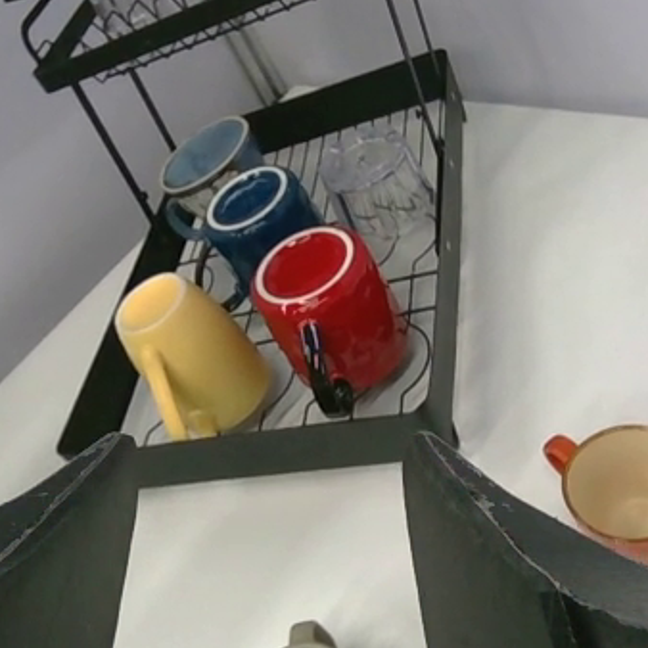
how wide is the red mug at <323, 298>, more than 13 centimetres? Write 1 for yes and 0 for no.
0

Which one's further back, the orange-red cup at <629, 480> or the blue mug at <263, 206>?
the blue mug

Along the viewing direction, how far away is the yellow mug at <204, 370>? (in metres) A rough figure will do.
0.52 metres

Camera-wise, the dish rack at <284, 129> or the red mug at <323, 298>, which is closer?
the red mug

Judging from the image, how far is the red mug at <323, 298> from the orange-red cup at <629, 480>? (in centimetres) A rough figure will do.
20 centimetres

